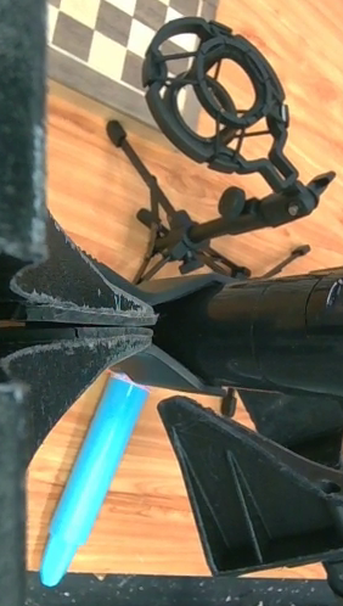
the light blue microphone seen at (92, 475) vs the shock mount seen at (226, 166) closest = The shock mount.
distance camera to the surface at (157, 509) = 475 mm.
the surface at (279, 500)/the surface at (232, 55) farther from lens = The surface at (232, 55).
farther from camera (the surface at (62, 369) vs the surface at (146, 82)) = The surface at (146, 82).
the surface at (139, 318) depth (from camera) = 129 mm.
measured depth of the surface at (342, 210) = 641 mm.
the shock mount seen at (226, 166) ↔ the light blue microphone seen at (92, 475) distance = 257 mm.
